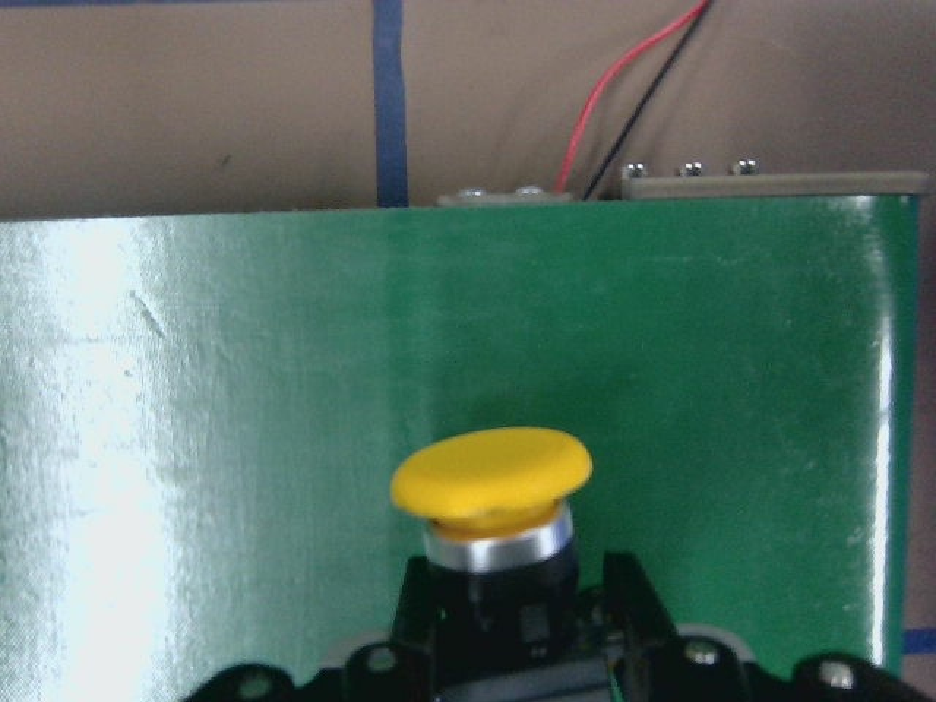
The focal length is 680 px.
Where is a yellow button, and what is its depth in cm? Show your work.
Pixel: (495, 481)
Opposite edges: (392, 495), (589, 470)
Size in pixels = √((589 - 392)² + (495 - 470)²) = 199 px
True size ≈ 4.3 cm
Distance from the camera = focal length · true size / size in pixels = 680 · 4.3 / 199 = 14.7 cm
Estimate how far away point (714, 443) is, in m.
0.178
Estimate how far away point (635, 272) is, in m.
0.172
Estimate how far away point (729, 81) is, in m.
0.236
